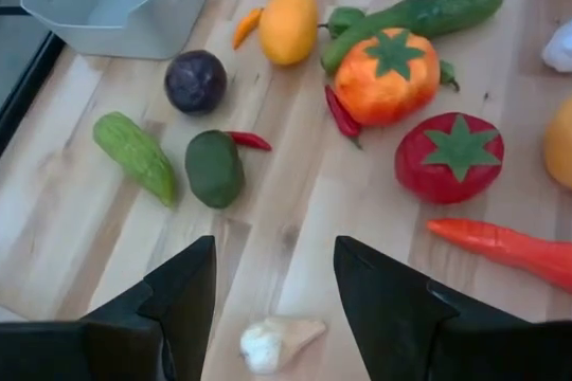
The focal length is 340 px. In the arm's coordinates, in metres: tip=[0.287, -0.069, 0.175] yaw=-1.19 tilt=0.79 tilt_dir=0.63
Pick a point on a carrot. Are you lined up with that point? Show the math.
Carrot: pixel (511, 249)
Spot straight below the gripper: (312, 306)
Gap right in the image ≈ 0.137 m
Gap up in the image ≈ 0.031 m
Image right, in the arm's axes = (cos(yaw), sin(yaw)) = (cos(-1.19), sin(-1.19)) = (0.372, -0.928)
Image up, in the arm's axes = (-sin(yaw), cos(yaw)) = (0.928, 0.372)
Move = gap right × image right + gap up × image up = 0.137 × (0.372, -0.928) + 0.031 × (0.928, 0.372) = (0.080, -0.116) m
Target = tip + move = (0.287, -0.069) + (0.080, -0.116) = (0.367, -0.185) m
Length of the move = √(0.080² + (-0.116)²) = 0.141 m
Lined up (within 0.02 m)? 0.141 ≥ 0.02, so no
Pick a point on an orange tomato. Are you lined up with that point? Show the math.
Orange tomato: pixel (386, 76)
Spot straight below the gripper: (312, 306)
Gap right in the image ≈ 0.074 m
Gap up in the image ≈ 0.163 m
Image right, in the arm's axes = (cos(yaw), sin(yaw)) = (cos(-1.19), sin(-1.19)) = (0.372, -0.928)
Image up, in the arm's axes = (-sin(yaw), cos(yaw)) = (0.928, 0.372)
Move = gap right × image right + gap up × image up = 0.074 × (0.372, -0.928) + 0.163 × (0.928, 0.372) = (0.179, -0.008) m
Target = tip + move = (0.287, -0.069) + (0.179, -0.008) = (0.466, -0.077) m
Length of the move = √(0.179² + (-0.008)²) = 0.179 m
Lined up (within 0.02 m)? 0.179 ≥ 0.02, so no
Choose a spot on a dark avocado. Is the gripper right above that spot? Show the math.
Dark avocado: pixel (214, 166)
Spot straight below the gripper: (312, 306)
Gap right in the image ≈ -0.073 m
Gap up in the image ≈ 0.114 m
Image right, in the arm's axes = (cos(yaw), sin(yaw)) = (cos(-1.19), sin(-1.19)) = (0.372, -0.928)
Image up, in the arm's axes = (-sin(yaw), cos(yaw)) = (0.928, 0.372)
Move = gap right × image right + gap up × image up = -0.073 × (0.372, -0.928) + 0.114 × (0.928, 0.372) = (0.079, 0.110) m
Target = tip + move = (0.287, -0.069) + (0.079, 0.110) = (0.366, 0.041) m
Length of the move = √(0.079² + 0.110²) = 0.135 m
Lined up (within 0.02 m)? 0.135 ≥ 0.02, so no
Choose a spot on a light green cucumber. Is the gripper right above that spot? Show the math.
Light green cucumber: pixel (135, 156)
Spot straight below the gripper: (312, 306)
Gap right in the image ≈ -0.155 m
Gap up in the image ≈ 0.138 m
Image right, in the arm's axes = (cos(yaw), sin(yaw)) = (cos(-1.19), sin(-1.19)) = (0.372, -0.928)
Image up, in the arm's axes = (-sin(yaw), cos(yaw)) = (0.928, 0.372)
Move = gap right × image right + gap up × image up = -0.155 × (0.372, -0.928) + 0.138 × (0.928, 0.372) = (0.070, 0.195) m
Target = tip + move = (0.287, -0.069) + (0.070, 0.195) = (0.357, 0.126) m
Length of the move = √(0.070² + 0.195²) = 0.207 m
Lined up (within 0.02 m)? 0.207 ≥ 0.02, so no
